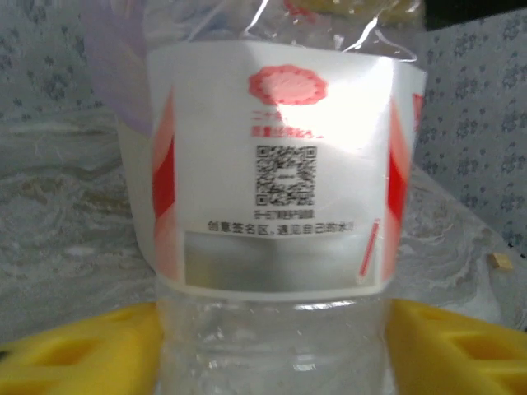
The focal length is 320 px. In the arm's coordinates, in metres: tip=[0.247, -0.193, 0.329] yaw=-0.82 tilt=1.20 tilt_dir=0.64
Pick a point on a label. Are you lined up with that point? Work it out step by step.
Label: at (284, 141)
Spot straight below the gripper: (272, 319)
Error right in the image: about -0.011 m, ignoring height (the point only appears right of the landing spot because of the viewpoint)
Error up in the image: about 0.014 m
Image right, in the arm's axes = (cos(yaw), sin(yaw)) = (cos(-0.82), sin(-0.82)) = (0.682, -0.731)
Image up, in the arm's axes = (-sin(yaw), cos(yaw)) = (0.731, 0.682)
Move = error right * image right + error up * image up = -0.011 * (0.682, -0.731) + 0.014 * (0.731, 0.682) = (0.003, 0.018) m
Target = tip + move = (0.247, -0.193) + (0.003, 0.018) = (0.250, -0.175) m
Distance to move = sqrt(0.003^2 + 0.018^2) = 0.018 m
Lined up (within 0.02 m)? 0.018 < 0.02, so yes
